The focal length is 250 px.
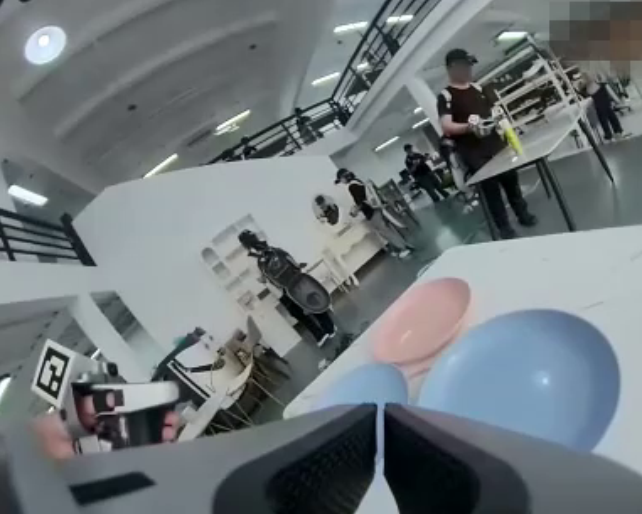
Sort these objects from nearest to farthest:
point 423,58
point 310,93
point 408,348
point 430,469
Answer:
point 430,469
point 408,348
point 423,58
point 310,93

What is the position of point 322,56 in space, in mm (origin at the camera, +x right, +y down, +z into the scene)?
(-214, -5443, 6196)

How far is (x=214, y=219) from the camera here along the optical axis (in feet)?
13.051

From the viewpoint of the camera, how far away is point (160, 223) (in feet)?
12.400

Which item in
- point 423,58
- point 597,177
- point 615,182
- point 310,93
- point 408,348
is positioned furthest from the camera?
point 310,93

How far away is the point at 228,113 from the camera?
718.6 centimetres

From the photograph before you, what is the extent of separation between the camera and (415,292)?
0.599 meters

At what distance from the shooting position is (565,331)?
0.217 metres

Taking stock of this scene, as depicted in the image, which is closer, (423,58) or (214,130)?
(423,58)

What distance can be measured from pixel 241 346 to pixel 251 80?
679.2 cm

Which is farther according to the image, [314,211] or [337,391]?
[314,211]

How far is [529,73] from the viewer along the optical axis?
231.4 centimetres

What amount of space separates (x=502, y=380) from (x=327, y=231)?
4160 millimetres

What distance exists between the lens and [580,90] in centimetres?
227.0

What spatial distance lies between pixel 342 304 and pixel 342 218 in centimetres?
153.8

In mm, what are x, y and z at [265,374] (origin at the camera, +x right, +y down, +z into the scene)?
(-694, 1353, 2851)

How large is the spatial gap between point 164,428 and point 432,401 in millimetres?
354

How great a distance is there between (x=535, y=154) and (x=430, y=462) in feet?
5.229

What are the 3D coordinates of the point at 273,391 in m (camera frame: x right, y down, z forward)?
(-0.595, 1.519, 2.744)

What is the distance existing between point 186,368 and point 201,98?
21.031 feet

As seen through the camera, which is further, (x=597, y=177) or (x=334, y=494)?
(x=597, y=177)

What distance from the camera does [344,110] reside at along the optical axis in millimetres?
6174

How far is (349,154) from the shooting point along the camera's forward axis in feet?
20.155
